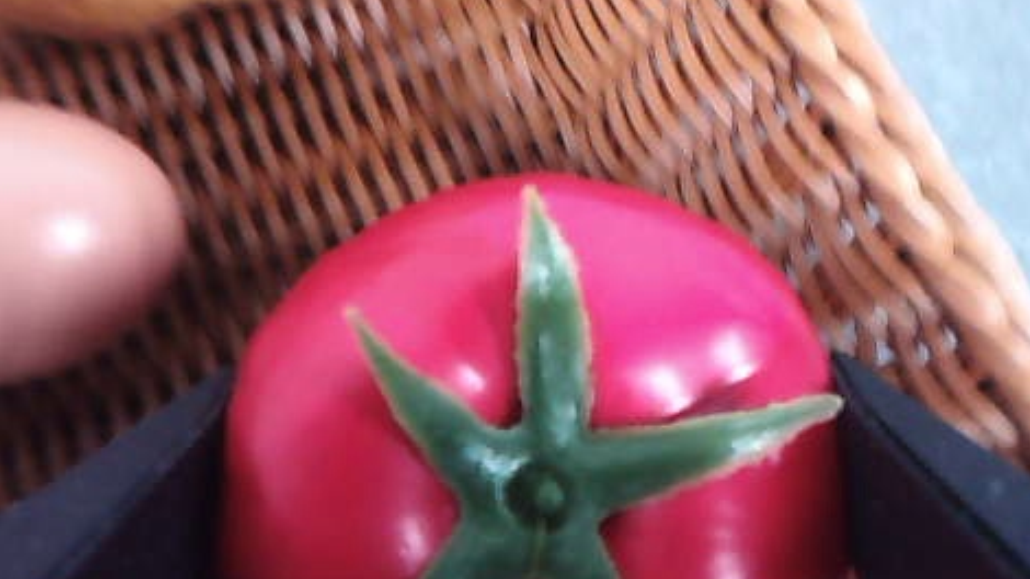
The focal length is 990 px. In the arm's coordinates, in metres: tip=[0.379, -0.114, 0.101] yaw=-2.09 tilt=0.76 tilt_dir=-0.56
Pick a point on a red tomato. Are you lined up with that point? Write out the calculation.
Red tomato: at (533, 457)
Where the gripper would land, going straight down: (546, 389)
Gap right in the image ≈ -0.001 m
Gap up in the image ≈ -0.010 m
Image right, in the arm's axes = (cos(yaw), sin(yaw)) = (cos(-2.09), sin(-2.09)) = (-0.496, -0.868)
Image up, in the arm's axes = (-sin(yaw), cos(yaw)) = (0.868, -0.496)
Move = gap right × image right + gap up × image up = -0.001 × (-0.496, -0.868) + (-0.010) × (0.868, -0.496) = (-0.008, 0.006) m
Target = tip + move = (0.379, -0.114) + (-0.008, 0.006) = (0.371, -0.108) m
Length of the move = √((-0.008)² + 0.006²) = 0.010 m
Lined up (within 0.02 m)? 0.010 < 0.02, so yes
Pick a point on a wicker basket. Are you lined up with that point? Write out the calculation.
Wicker basket: at (697, 18)
Where the gripper would land, going straight down: (546, 389)
Gap right in the image ≈ 0.027 m
Gap up in the image ≈ 0.062 m
Image right, in the arm's axes = (cos(yaw), sin(yaw)) = (cos(-2.09), sin(-2.09)) = (-0.496, -0.868)
Image up, in the arm's axes = (-sin(yaw), cos(yaw)) = (0.868, -0.496)
Move = gap right × image right + gap up × image up = 0.027 × (-0.496, -0.868) + 0.062 × (0.868, -0.496) = (0.040, -0.054) m
Target = tip + move = (0.379, -0.114) + (0.040, -0.054) = (0.419, -0.168) m
Length of the move = √(0.040² + (-0.054)²) = 0.067 m
Lined up (within 0.02 m)? 0.067 ≥ 0.02, so no
